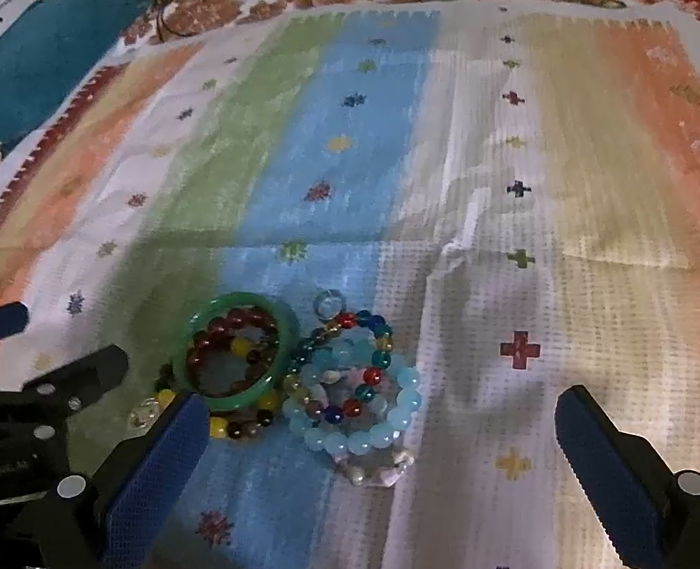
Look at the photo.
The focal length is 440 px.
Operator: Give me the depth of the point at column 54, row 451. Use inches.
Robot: 4
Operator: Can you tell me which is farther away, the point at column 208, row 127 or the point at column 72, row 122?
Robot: point at column 72, row 122
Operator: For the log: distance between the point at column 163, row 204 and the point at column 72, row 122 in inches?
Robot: 15
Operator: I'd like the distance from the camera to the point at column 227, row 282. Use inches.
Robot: 11
